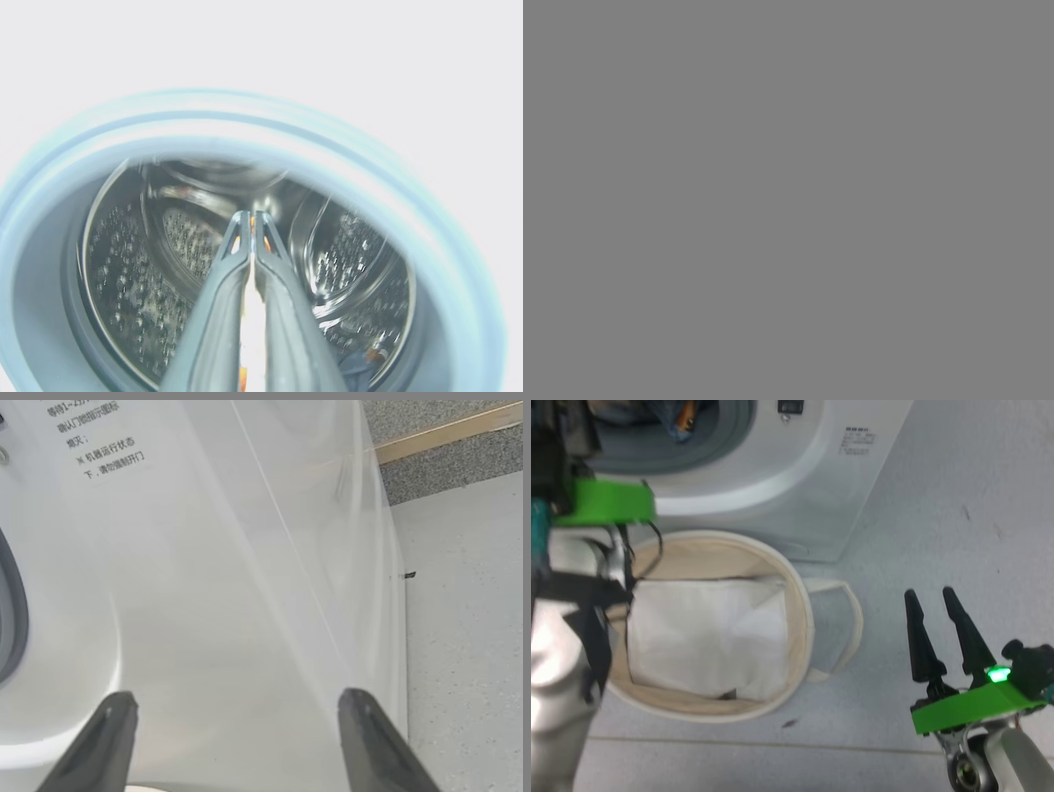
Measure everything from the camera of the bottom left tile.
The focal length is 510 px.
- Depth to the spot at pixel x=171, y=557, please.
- 24 centimetres.
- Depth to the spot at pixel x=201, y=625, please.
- 27 centimetres.
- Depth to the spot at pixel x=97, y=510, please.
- 23 centimetres.
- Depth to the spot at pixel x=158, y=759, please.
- 38 centimetres.
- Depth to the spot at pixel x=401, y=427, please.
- 88 centimetres.
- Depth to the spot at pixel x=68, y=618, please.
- 31 centimetres.
